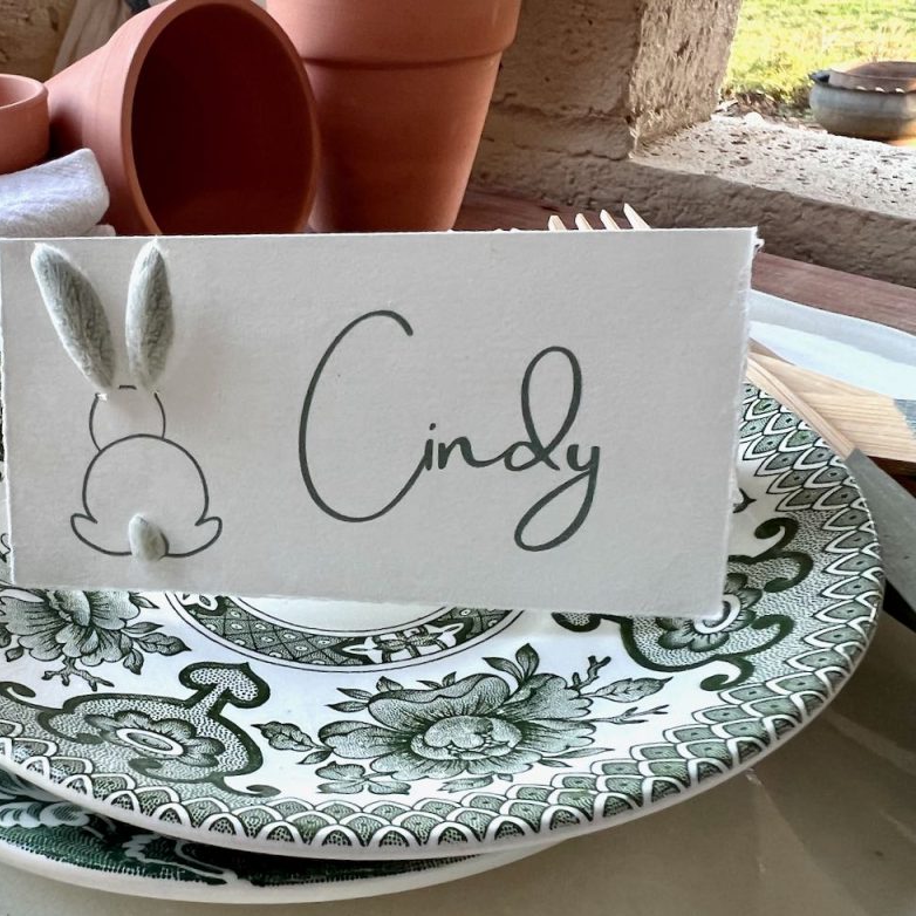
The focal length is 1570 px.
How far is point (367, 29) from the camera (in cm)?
35.0
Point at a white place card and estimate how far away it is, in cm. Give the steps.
Pixel: (395, 423)
Edges: (5, 429), (736, 410)
Span in the image = sqrt((736 - 5)^2 + (429 - 410)^2) = 731 px
True span: about 10.0 cm
Depth = focal length * true span / span in the image = 1570 * 10.0 / 731 = 21.5 cm
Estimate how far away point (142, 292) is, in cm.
21.0
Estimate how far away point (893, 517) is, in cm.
23.3
